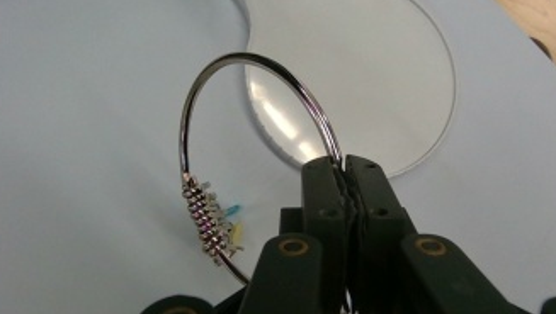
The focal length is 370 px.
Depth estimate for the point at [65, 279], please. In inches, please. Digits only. 9.9
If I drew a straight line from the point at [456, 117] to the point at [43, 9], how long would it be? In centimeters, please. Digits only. 32.7
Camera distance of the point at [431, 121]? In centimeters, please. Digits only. 28.3
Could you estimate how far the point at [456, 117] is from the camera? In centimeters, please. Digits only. 29.8
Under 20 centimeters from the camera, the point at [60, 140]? no
